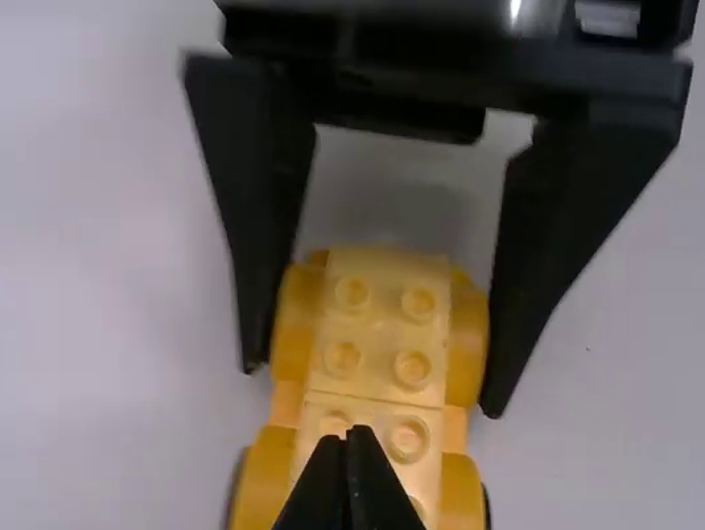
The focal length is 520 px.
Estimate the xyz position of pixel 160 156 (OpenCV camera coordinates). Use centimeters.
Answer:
(-7.3, -4.1, 19.6)

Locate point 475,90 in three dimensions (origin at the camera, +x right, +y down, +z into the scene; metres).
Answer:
(0.026, -0.037, 0.110)

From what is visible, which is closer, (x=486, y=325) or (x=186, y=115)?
(x=486, y=325)

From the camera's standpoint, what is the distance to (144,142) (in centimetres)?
19.9

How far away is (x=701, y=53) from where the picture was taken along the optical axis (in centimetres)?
23.3

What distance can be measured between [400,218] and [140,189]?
96mm

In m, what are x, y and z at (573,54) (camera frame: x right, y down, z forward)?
(0.042, -0.040, 0.099)

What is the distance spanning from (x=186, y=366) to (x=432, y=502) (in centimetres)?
8.7

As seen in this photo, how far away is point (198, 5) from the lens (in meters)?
0.236

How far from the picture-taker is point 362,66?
0.104 meters

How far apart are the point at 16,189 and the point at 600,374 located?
0.698 ft

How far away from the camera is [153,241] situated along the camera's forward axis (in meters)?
0.179

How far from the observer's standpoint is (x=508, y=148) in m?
0.203

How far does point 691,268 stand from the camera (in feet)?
0.594

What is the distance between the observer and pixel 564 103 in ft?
0.354

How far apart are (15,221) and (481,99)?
0.164 meters

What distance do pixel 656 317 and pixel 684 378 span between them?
0.068 ft

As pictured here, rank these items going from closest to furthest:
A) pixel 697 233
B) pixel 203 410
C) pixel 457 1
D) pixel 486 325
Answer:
pixel 457 1, pixel 486 325, pixel 203 410, pixel 697 233

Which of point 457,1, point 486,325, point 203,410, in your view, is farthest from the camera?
point 203,410

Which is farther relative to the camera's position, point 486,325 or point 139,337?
point 139,337

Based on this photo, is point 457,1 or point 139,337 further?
point 139,337

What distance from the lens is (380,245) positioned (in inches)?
7.14

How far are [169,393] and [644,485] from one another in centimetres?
14.2
